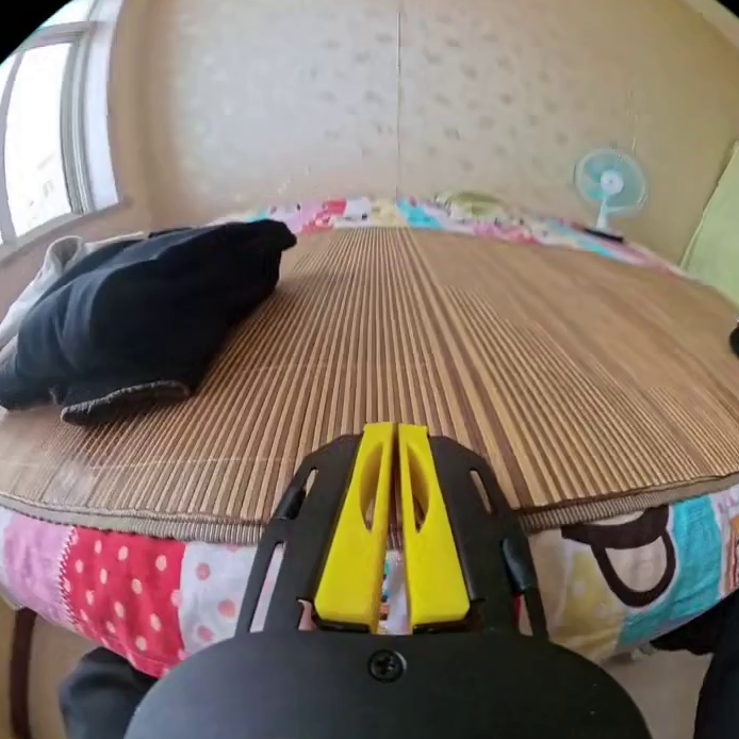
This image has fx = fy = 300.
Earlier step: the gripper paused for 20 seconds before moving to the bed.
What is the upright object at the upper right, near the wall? A small electric fan
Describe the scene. A bed covered with a brown slatted mat over colourful patterned bedding fills most of the view, with dark and pale clothing piled on the left. A small fan stands near the far right corner, and a window is on the left. A black gripper with yellow fingers is in the foreground.
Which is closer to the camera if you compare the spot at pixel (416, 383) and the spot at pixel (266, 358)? The spot at pixel (416, 383)
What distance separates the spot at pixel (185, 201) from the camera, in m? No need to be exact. Approximately 1.42 m
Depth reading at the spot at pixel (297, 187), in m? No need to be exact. Approximately 1.40 m
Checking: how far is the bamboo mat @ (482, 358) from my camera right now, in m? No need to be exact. Approximately 0.26 m
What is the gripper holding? Nothing
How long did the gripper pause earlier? The gripper paused for 20 seconds.
